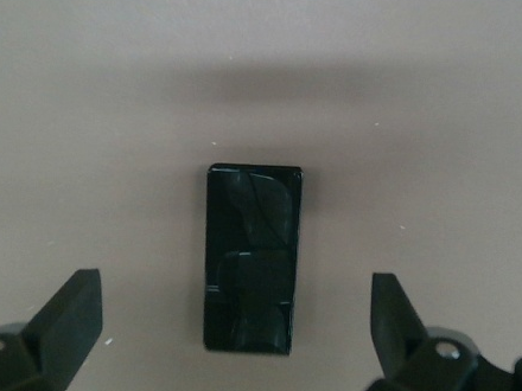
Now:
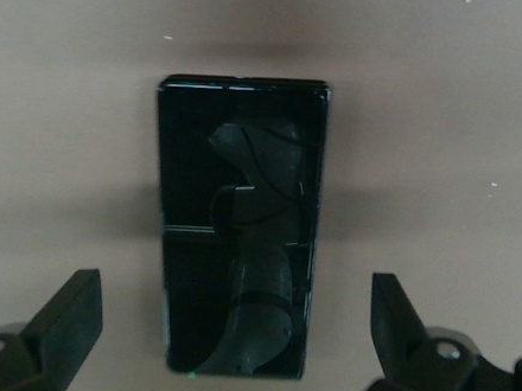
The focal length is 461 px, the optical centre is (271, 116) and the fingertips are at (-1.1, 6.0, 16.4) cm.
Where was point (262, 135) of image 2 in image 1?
[262, 180]
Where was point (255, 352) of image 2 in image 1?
[260, 334]
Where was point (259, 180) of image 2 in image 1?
[261, 223]
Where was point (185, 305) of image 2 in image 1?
[216, 303]
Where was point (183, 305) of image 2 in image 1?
[214, 303]
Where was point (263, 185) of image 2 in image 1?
[264, 227]
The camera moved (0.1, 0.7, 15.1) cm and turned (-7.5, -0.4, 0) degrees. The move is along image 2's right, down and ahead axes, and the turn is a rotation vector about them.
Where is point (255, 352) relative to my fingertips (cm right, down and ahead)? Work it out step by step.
Same point in image 1: (260, 334)
Lens distortion: small
Corrected for the turn = (260, 334) rotated by (7.5, 0.4, 0) degrees = (264, 264)
Disparity in y = 264 - 352 = -88 px
Pixels from centre = 264 - 116 = 148 px
Depth = (focal length × move down - pixels from centre × move ahead) / disparity = (461 × 0.7 - 148 × 15.1) / (-88) = (322.7 - 2234.8) / (-88) = -1912.1 / (-88) = 21.7 cm
Right of the camera = (x - centre x) × depth / focal length = (255 - 271) × 21.7 / 461 = -0.8 cm
Down from the camera = (y - centre y) × depth / focal length = (352 - 116) × 21.7 / 461 = 11.1 cm
Offset = (right, down, depth) - fingertips = (-0.8, 11.1, 21.7) - (-1.1, 6.0, 16.4) = (0.3, 5.1, 5.3) cm
Between the fingers? no
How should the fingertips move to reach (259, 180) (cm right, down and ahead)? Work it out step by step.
Same point in image 1: (261, 223)
Lens distortion: small
Corrected for the turn = (261, 223) rotated by (7.5, 0.4, 0) degrees = (264, 161)
Disparity in y = 161 - 180 = -19 px
Pixels from centre = 161 - 116 = 45 px
Depth = (focal length × move down - pixels from centre × move ahead) / disparity = (461 × 0.7 - 45 × 15.1) / (-19) = (322.7 - 679.5) / (-19) = -356.8 / (-19) = 18.8 cm
Right of the camera = (x - centre x) × depth / focal length = (259 - 271) × 18.8 / 461 = -0.5 cm
Down from the camera = (y - centre y) × depth / focal length = (180 - 116) × 18.8 / 461 = 2.6 cm
Offset = (right, down, depth) - fingertips = (-0.5, 2.6, 18.8) - (-1.1, 6.0, 16.4) = (0.6, -3.4, 2.4) cm
Between the fingers? no
